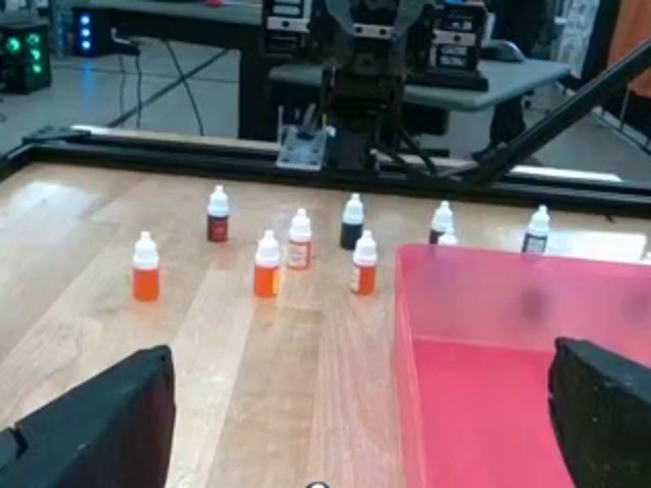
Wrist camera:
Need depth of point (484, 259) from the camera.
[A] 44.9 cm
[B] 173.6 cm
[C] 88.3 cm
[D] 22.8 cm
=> A
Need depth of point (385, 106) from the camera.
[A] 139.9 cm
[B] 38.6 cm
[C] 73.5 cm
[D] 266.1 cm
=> C
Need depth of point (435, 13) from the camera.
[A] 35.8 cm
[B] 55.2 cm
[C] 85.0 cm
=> B
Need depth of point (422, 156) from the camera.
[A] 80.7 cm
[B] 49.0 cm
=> A
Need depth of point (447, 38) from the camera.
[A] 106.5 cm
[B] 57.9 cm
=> B
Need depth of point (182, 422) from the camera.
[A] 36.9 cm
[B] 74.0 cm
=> A
